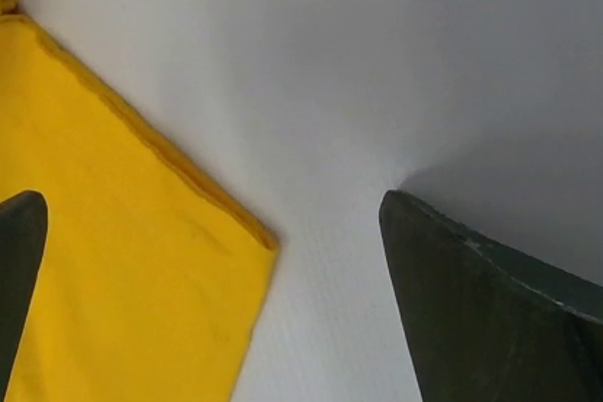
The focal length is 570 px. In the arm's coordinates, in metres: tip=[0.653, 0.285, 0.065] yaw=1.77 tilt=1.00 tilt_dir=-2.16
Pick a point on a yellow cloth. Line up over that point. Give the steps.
Yellow cloth: pixel (158, 266)
Spot straight below the gripper: (291, 174)
Error right in the picture ≈ -0.071 m
Error up in the picture ≈ -0.058 m
Picture right, in the arm's axes = (cos(yaw), sin(yaw)) = (cos(1.77), sin(1.77)) = (-0.198, 0.980)
Picture up, in the arm's axes = (-sin(yaw), cos(yaw)) = (-0.980, -0.198)
Move = error right × picture right + error up × picture up = -0.071 × (-0.198, 0.980) + (-0.058) × (-0.980, -0.198) = (0.071, -0.058) m
New position = tip + move = (0.653, 0.285) + (0.071, -0.058) = (0.724, 0.227) m
Distance to move = √(0.071² + (-0.058)²) = 0.092 m
Lined up to begin with (within 0.02 m)? 0.092 ≥ 0.02, so no
